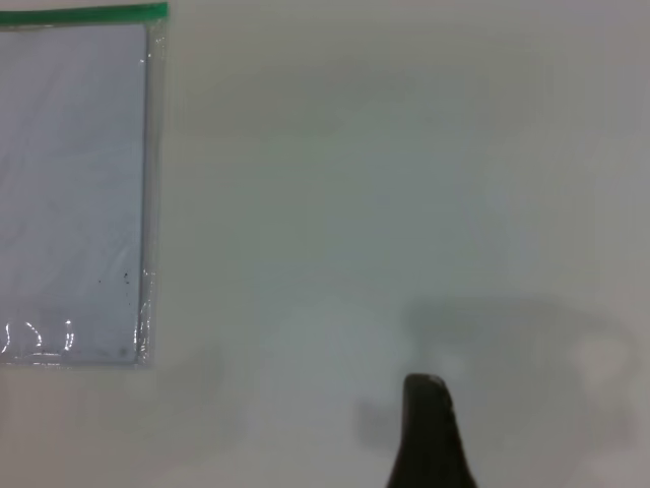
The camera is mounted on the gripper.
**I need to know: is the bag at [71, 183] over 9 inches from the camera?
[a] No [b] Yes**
[b] Yes

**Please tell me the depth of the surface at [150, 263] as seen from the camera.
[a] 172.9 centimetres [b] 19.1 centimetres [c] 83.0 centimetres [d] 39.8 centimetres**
[d] 39.8 centimetres

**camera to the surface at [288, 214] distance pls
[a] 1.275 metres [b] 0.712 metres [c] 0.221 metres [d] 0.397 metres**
[d] 0.397 metres

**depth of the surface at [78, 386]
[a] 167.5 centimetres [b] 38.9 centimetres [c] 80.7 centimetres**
[b] 38.9 centimetres

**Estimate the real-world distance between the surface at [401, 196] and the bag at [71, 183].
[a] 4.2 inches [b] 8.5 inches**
[b] 8.5 inches

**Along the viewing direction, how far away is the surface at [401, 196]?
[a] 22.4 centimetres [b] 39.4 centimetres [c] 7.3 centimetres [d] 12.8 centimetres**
[b] 39.4 centimetres

